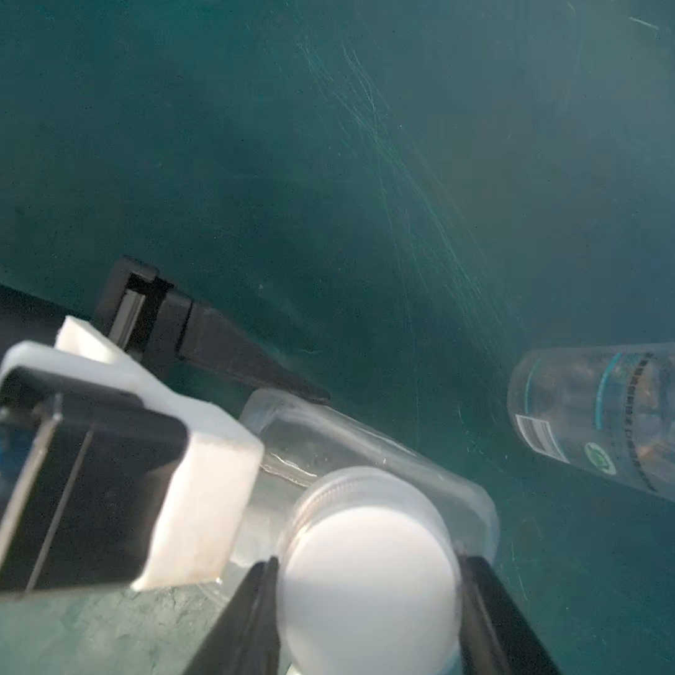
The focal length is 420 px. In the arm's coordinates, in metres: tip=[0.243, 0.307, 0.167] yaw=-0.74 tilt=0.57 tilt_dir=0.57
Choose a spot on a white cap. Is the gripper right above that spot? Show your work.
White cap: pixel (365, 620)
Spot straight below the gripper: (355, 587)
Error right in the picture ≈ 0.001 m
Error up in the picture ≈ -0.002 m
Picture right, in the arm's axes = (cos(yaw), sin(yaw)) = (cos(-0.74), sin(-0.74)) = (0.738, -0.674)
Picture up, in the arm's axes = (-sin(yaw), cos(yaw)) = (0.674, 0.738)
Move = error right · picture right + error up · picture up = 0.001 · (0.738, -0.674) + (-0.002) · (0.674, 0.738) = (-0.001, -0.002) m
Goal = tip + move = (0.243, 0.307) + (-0.001, -0.002) = (0.242, 0.305) m
Length of the move = √((-0.001)² + (-0.002)²) = 0.002 m
Lined up (within 0.02 m)? 0.002 < 0.02, so yes
